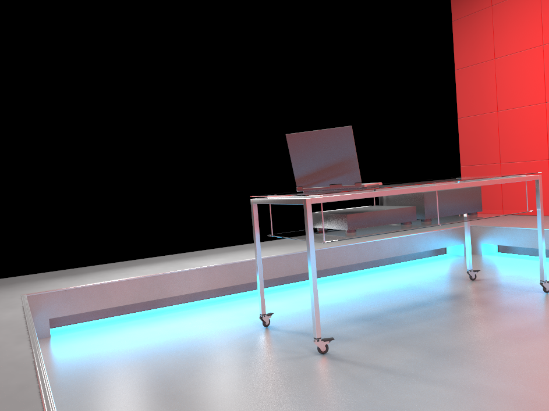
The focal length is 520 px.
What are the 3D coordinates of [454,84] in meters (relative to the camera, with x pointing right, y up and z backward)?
(1.88, 1.27, -5.36)

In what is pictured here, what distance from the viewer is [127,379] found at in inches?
82.7

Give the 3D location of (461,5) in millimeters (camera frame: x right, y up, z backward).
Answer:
(1894, 2022, -5207)

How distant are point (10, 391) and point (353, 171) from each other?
1.57 metres

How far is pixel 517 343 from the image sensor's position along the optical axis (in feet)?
7.05

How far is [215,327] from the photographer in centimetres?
276

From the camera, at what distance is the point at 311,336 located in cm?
247

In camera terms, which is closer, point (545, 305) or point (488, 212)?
point (545, 305)

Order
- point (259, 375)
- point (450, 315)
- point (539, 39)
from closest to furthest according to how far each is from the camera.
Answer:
point (259, 375) < point (450, 315) < point (539, 39)

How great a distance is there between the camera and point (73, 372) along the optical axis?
7.35 feet

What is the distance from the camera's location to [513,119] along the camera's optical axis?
480 cm

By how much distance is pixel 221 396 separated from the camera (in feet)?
6.09

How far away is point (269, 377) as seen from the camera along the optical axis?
200 cm

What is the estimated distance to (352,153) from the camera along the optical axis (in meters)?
2.31

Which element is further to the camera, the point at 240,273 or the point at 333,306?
the point at 240,273

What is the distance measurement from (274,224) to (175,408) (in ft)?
8.78

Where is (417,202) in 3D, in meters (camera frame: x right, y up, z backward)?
(0.76, 0.02, -2.73)

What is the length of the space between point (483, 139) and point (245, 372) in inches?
157

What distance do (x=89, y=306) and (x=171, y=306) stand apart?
57 centimetres

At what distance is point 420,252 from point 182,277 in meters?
1.96

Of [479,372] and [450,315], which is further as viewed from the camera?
[450,315]

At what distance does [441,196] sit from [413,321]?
2.23ft

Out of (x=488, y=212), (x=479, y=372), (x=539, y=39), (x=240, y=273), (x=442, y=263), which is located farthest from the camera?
(x=539, y=39)
